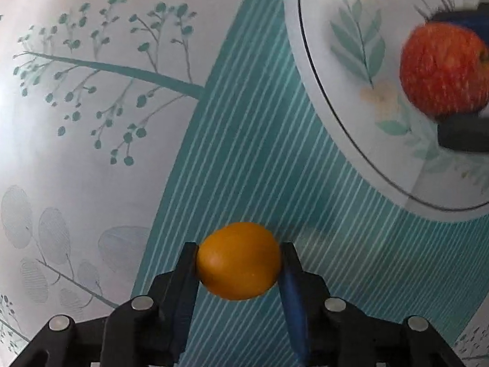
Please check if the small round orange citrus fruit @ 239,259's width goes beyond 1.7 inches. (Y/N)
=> N
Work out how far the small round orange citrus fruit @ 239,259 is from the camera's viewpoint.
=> I'd say 3.9 inches.
